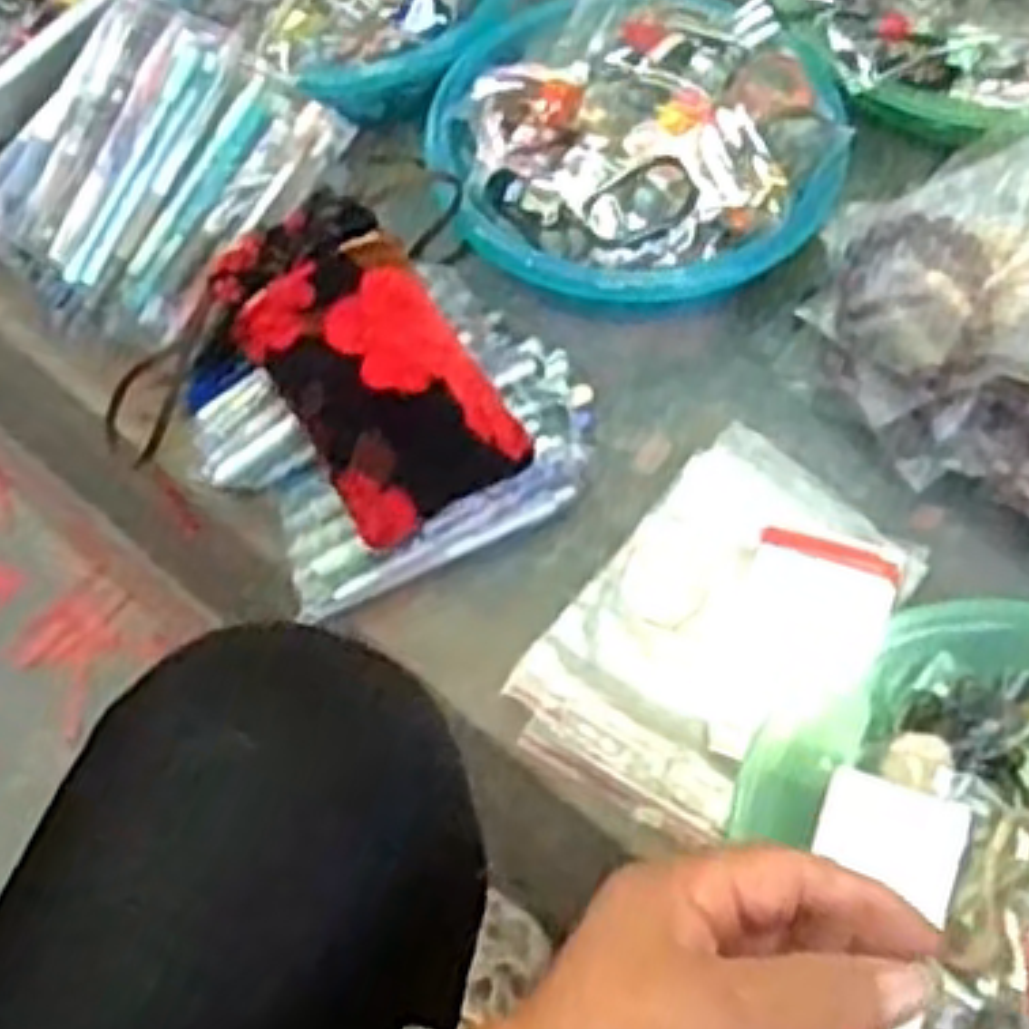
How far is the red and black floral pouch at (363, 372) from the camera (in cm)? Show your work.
Endpoints: (245, 236), (442, 515)
Actual size ≈ 17.1 cm
Size in pixels = √((442 − 245)² + (515 − 236)²) = 342 px
Focal length ≈ 1540 px
Distance from the camera = focal length × actual size / size in pixels = 1540 × 17.1 / 342 = 77.0 cm
